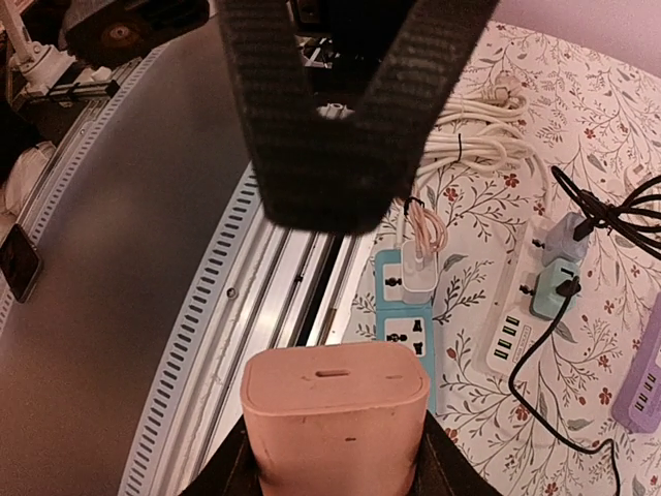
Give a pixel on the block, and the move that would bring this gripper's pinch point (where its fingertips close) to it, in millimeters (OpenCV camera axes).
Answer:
(336, 413), offset (0, -20, -29)

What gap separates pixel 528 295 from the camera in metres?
0.279

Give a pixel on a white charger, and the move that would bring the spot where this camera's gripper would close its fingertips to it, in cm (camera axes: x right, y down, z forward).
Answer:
[418,274], offset (6.4, -3.1, 16.6)

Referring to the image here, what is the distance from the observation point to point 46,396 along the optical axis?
0.330 m

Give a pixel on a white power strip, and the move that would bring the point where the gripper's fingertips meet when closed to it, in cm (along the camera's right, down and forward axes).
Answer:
[511,310], offset (15.6, 0.3, 18.4)

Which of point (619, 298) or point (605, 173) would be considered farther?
point (605, 173)

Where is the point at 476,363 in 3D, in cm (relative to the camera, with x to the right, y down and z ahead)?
(13.2, 10.7, 29.2)

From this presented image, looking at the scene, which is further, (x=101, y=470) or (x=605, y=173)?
(x=605, y=173)

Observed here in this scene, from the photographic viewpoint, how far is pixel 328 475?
68 mm

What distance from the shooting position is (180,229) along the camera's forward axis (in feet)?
1.289

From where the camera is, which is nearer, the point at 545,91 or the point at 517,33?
the point at 545,91

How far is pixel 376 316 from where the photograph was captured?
294mm

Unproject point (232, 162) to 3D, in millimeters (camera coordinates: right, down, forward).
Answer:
(-124, -104, 421)

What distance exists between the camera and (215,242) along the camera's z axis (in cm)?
37.8

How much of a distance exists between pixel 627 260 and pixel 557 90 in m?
0.265

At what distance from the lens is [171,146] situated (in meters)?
0.453

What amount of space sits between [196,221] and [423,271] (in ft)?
0.884

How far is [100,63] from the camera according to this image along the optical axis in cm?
10.4

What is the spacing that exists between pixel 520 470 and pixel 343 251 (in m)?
0.279

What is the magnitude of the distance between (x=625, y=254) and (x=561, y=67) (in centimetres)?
31.6
